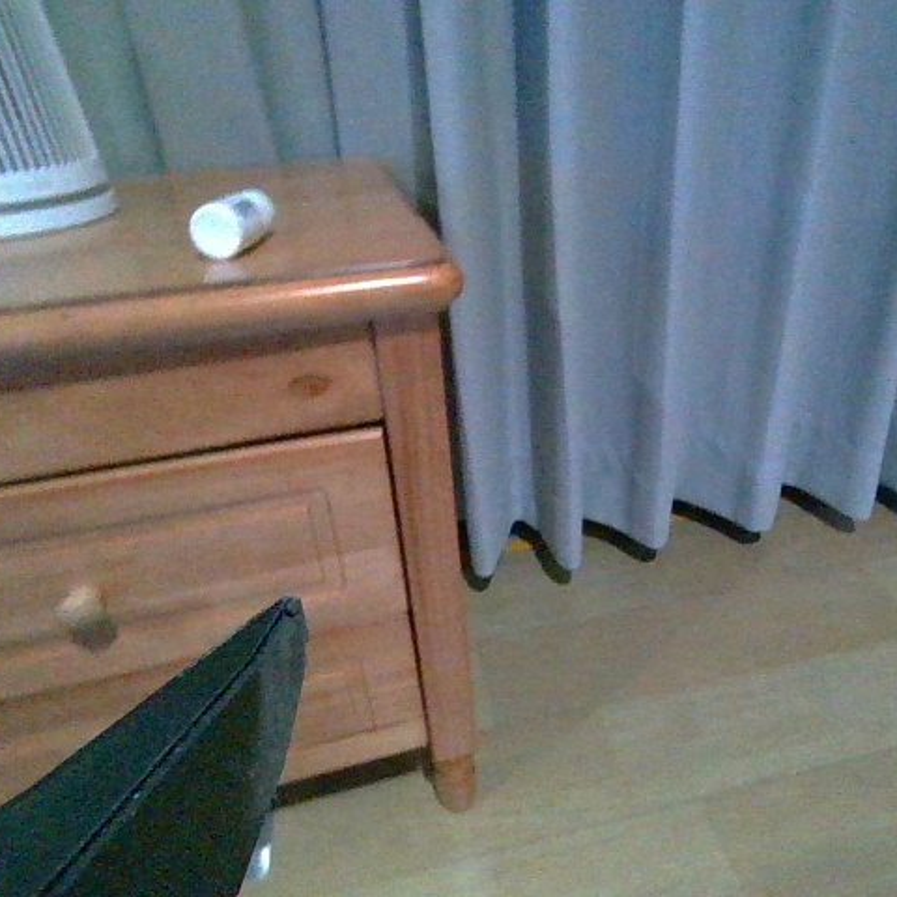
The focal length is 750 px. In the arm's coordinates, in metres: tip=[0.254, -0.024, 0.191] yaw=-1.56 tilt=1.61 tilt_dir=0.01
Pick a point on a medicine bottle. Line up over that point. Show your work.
Medicine bottle: pixel (234, 223)
Going straight down, the gripper lands: below the image
Gap right in the image: about -0.184 m
Gap up in the image: about 0.355 m
Image right, in the arm's axes = (cos(yaw), sin(yaw)) = (cos(-1.56), sin(-1.56)) = (0.011, -1.000)
Image up, in the arm's axes = (-sin(yaw), cos(yaw)) = (1.000, 0.011)
Move = gap right * image right + gap up * image up = -0.184 * (0.011, -1.000) + 0.355 * (1.000, 0.011) = (0.353, 0.188) m
Goal = tip + move = (0.254, -0.024) + (0.353, 0.188) = (0.607, 0.164) m
Length of the move = sqrt(0.353^2 + 0.188^2) = 0.400 m
Lined up before the move (within 0.02 m)? 0.400 >= 0.02, so no
